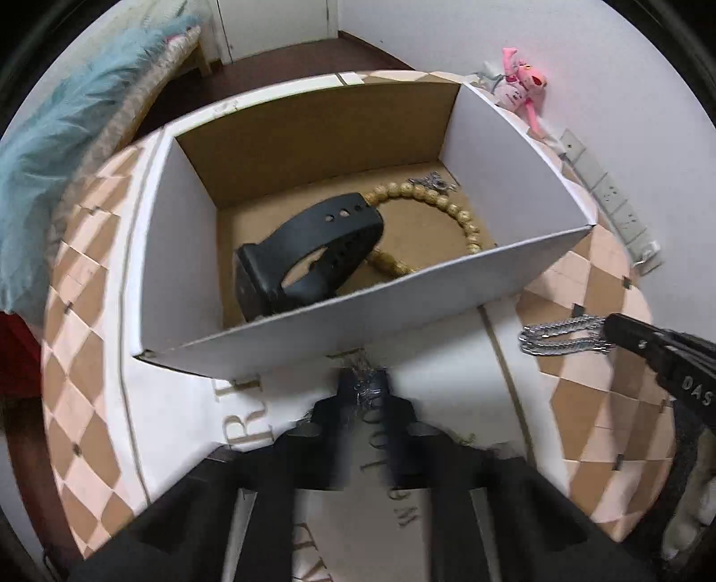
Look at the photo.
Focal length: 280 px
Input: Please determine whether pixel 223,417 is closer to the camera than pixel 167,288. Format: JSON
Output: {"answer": false}
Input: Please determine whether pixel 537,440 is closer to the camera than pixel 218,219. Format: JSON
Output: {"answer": true}
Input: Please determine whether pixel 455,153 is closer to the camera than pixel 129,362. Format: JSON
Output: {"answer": false}
